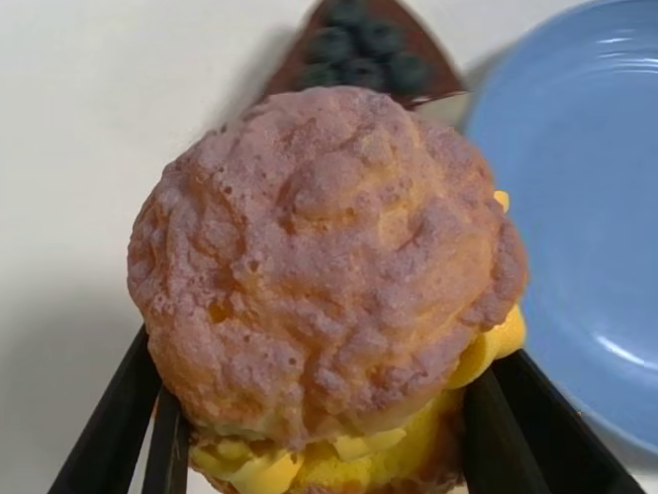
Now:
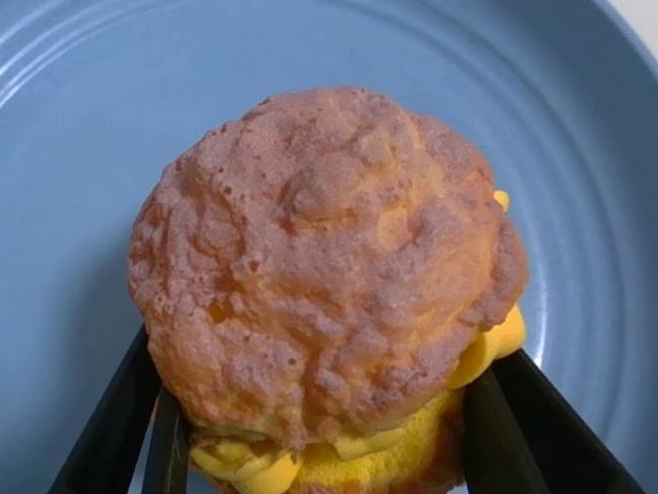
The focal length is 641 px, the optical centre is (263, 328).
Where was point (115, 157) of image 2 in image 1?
[603, 144]
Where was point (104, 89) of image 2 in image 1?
[603, 106]
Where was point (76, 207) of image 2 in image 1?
[579, 164]
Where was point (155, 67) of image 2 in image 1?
[632, 102]
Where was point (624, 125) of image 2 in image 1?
out of view
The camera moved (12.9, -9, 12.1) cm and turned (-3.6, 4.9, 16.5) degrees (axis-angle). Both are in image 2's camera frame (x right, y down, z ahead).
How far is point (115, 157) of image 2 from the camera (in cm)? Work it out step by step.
In image 1: (603, 144)
Lens distortion: small
Without the rotation = (603, 144) rotated by (3.6, -4.9, -16.5) degrees = (474, 27)
Disparity in x = 474 - 115 = 359 px
Pixels from centre = 474 - 263 = 211 px
Depth = (focal length * move right - pixels from centre * move ahead) / disparity = (641 * 12.9 - 211 * 12.1) / 359 = (8268.9 - 2553.1) / 359 = 5715.8 / 359 = 15.9 cm
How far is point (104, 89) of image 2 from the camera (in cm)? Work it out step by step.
In image 1: (603, 106)
Lens distortion: small
Without the rotation = (603, 106) rotated by (3.6, -4.9, -16.5) degrees = (464, -11)
Disparity in x = 464 - 104 = 360 px
Pixels from centre = 464 - 263 = 201 px
Depth = (focal length * move right - pixels from centre * move ahead) / disparity = (641 * 12.9 - 201 * 12.1) / 360 = (8268.9 - 2432.1) / 360 = 5836.8 / 360 = 16.2 cm
